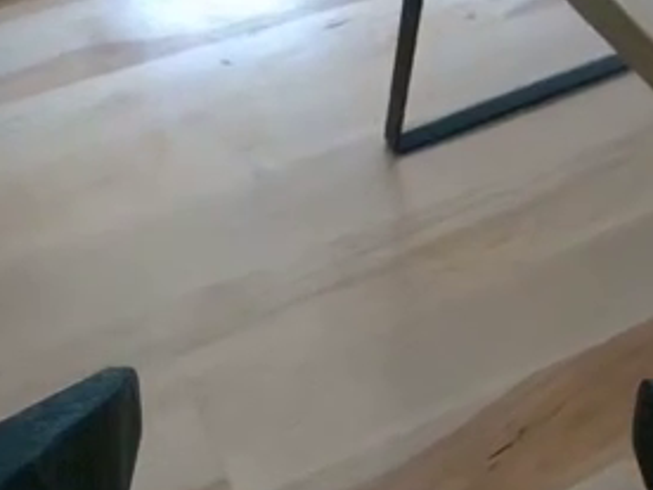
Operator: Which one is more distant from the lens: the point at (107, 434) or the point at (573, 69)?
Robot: point at (573, 69)
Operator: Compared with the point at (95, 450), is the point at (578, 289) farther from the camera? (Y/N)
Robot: Y
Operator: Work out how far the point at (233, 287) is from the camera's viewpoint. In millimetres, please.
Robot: 319
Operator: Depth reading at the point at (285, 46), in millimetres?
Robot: 401
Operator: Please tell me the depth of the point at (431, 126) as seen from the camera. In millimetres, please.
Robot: 372
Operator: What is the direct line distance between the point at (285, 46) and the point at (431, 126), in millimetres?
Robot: 90
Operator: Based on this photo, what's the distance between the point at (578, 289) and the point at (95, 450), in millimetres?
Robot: 272
